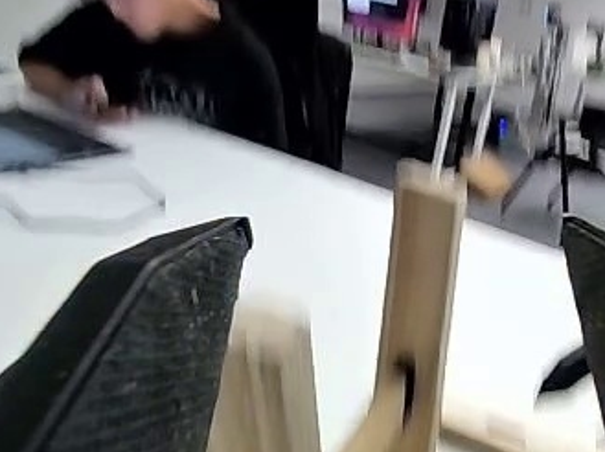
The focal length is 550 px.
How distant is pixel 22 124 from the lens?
38.63 inches

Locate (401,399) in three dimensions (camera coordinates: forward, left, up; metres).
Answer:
(0.266, -0.048, -0.083)

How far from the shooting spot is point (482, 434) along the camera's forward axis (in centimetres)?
40.8

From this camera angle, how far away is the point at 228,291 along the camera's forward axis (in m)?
0.095

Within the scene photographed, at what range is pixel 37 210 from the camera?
2.369 ft

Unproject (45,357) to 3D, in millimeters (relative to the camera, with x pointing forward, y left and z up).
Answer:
(62, 26, -13)

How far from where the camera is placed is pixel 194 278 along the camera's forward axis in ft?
0.269

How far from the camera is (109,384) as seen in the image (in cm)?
6.2

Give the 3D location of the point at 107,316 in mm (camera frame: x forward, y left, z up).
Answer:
(66, 21, -10)

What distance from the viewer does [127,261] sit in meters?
0.076

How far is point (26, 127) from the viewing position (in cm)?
97.3

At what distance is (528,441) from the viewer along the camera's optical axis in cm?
39.7
